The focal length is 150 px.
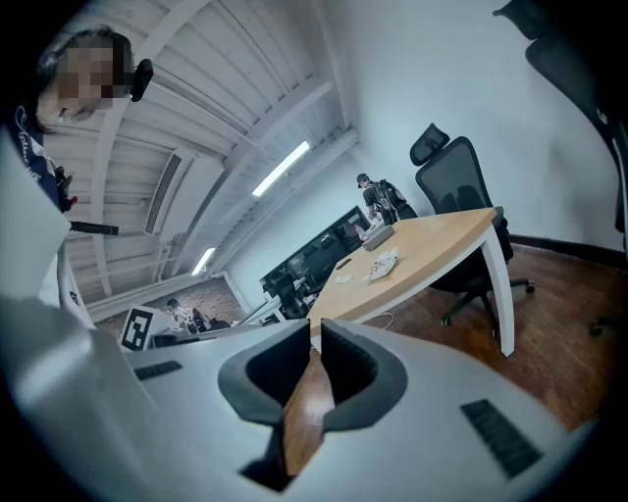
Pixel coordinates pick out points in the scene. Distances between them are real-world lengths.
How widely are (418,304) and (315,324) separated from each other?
1247mm

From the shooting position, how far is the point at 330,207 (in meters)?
3.404

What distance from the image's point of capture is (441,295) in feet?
3.501

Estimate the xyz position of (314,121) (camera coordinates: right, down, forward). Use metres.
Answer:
(0.016, -2.382, 2.291)

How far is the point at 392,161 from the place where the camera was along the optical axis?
2.059 m

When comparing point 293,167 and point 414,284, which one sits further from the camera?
point 293,167

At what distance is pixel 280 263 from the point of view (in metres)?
3.961

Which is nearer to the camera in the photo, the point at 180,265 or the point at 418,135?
the point at 418,135

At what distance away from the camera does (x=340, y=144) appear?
2.572 meters

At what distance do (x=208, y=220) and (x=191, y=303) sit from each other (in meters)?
2.562

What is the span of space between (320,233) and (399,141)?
247.0cm

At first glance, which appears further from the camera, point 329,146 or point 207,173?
point 329,146

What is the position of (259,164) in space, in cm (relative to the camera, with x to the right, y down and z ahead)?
(-102.5, -158.6, 251.0)

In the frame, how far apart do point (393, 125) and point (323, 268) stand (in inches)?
99.33

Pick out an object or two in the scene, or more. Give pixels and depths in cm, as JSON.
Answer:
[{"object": "pack", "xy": [384, 263], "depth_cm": 52.1}]

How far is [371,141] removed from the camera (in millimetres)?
2196

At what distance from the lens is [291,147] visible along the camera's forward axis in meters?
2.647

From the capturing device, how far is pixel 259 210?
331.8 cm
